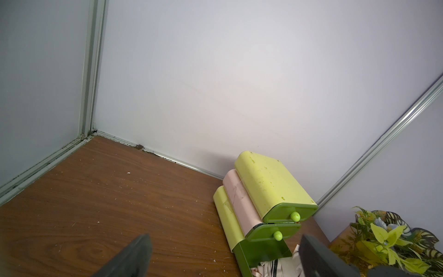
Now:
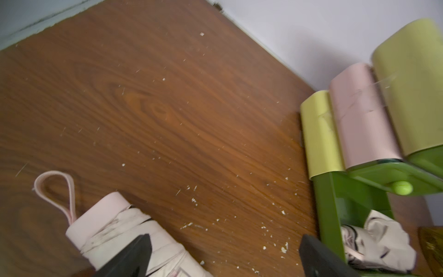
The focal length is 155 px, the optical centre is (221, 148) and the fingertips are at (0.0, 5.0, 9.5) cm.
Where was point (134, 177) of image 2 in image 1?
out of view
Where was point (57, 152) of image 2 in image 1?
out of view
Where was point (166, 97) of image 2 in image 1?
[102, 237]
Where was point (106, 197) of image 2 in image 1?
out of view
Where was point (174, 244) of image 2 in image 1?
out of view
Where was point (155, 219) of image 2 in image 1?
out of view
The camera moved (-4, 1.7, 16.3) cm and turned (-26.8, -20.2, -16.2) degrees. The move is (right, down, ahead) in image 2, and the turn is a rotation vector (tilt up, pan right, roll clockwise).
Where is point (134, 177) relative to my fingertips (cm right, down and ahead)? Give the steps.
Match in image 1: out of view, so can't triangulate
Estimated depth ≈ 20.0 cm
Right of the camera ≈ -11.2 cm
Down from the camera ≈ 3.5 cm
Offset = (right, down, depth) - fingertips = (-11.2, 3.5, 20.0) - (0.0, 5.0, 9.5) = (-11.2, -1.5, 10.5) cm
Would closing now pinch that exact spot? no
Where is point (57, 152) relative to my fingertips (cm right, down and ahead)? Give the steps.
Match in image 1: out of view, so can't triangulate
Estimated depth ≈ 17.6 cm
Right of the camera = (x - centre x) * depth / focal length = (57 - 221) * 17.6 / 155 = -18.6 cm
Down from the camera = (y - centre y) * depth / focal length = (152 - 148) * 17.6 / 155 = 0.5 cm
Offset = (right, down, depth) - fingertips = (-18.6, 0.5, 17.6) - (0.0, 5.0, 9.5) = (-18.6, -4.5, 8.1) cm
Would closing now pinch that exact spot? no
